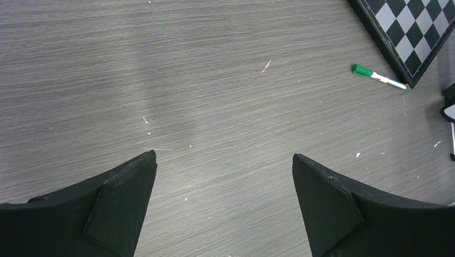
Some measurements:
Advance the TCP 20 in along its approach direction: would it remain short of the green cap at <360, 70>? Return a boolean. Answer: False
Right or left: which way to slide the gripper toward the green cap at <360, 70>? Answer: Right
